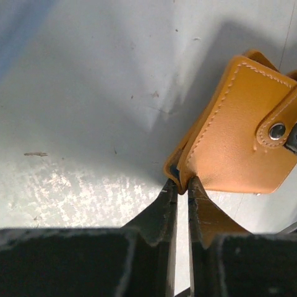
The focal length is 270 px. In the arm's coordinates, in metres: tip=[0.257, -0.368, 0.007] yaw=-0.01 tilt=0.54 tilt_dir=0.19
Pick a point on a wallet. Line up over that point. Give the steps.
Wallet: pixel (243, 133)
Going straight down, the gripper lands at: (179, 178)
Offset right in the image ≈ 0.030 m
Offset up in the image ≈ 0.030 m
Image right, in the arm's axes = (cos(yaw), sin(yaw)) = (cos(-0.01), sin(-0.01)) = (1.000, -0.010)
Image up, in the arm's axes = (-sin(yaw), cos(yaw)) = (0.010, 1.000)
Move = offset right * image right + offset up * image up = 0.030 * (1.000, -0.010) + 0.030 * (0.010, 1.000) = (0.030, 0.030) m
New position = tip + move = (0.257, -0.368) + (0.030, 0.030) = (0.287, -0.338) m
Length of the move = sqrt(0.030^2 + 0.030^2) = 0.042 m
Lined up to begin with (within 0.02 m)? 0.042 >= 0.02, so no
